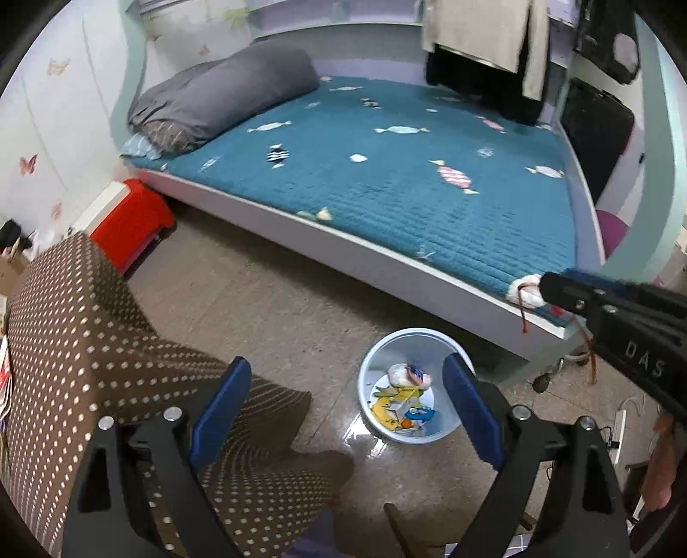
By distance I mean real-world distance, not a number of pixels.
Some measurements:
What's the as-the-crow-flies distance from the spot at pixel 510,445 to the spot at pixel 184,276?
124 centimeters
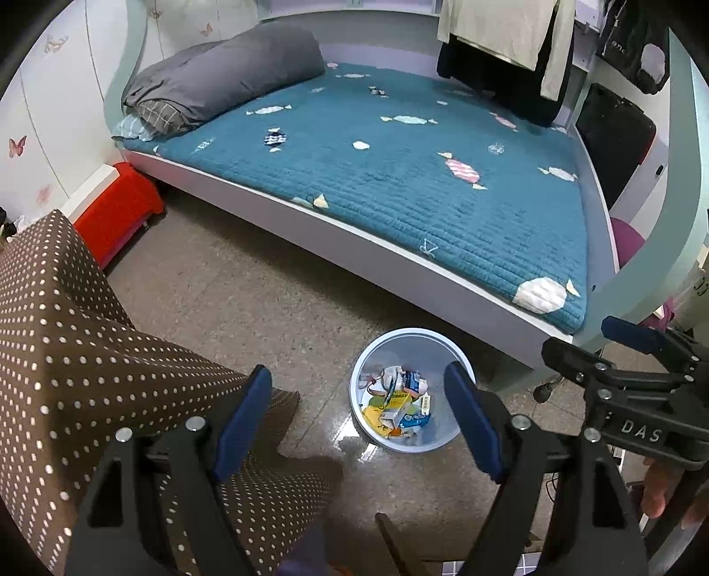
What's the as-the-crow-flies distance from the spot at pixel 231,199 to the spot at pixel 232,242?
39 centimeters
